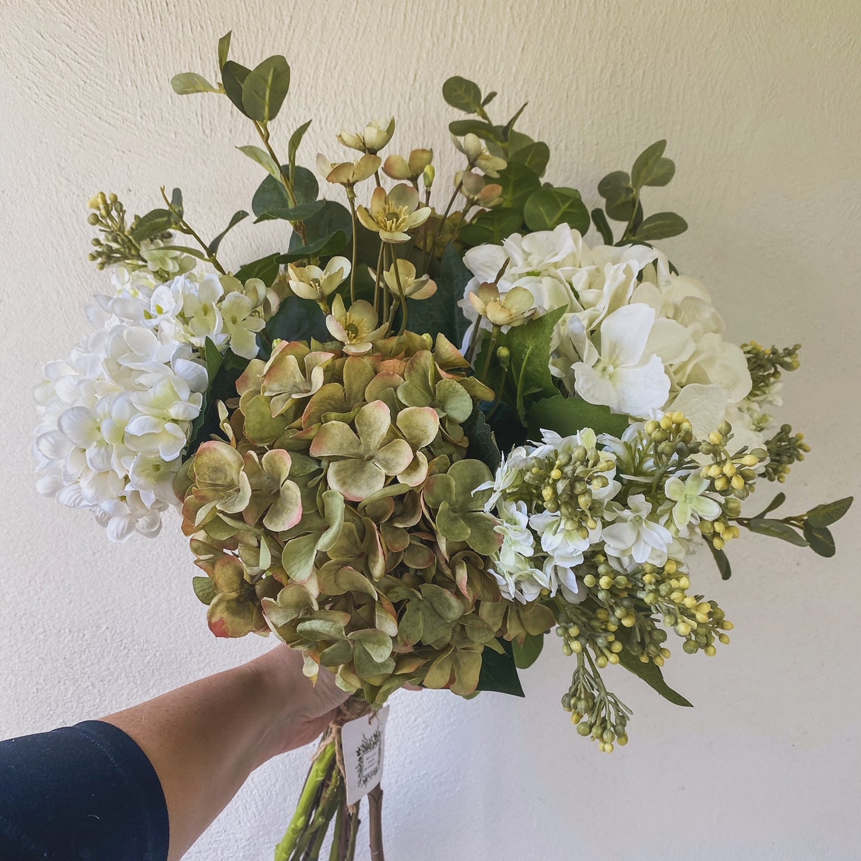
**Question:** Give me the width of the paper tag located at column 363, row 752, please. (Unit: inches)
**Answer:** 1.1

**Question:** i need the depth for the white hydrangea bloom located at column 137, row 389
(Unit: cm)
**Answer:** 45.9

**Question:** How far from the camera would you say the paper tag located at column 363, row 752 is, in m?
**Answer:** 0.623

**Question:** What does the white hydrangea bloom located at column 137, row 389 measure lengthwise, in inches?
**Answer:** 5.7

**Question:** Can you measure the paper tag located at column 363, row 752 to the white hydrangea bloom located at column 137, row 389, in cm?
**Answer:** 32.7

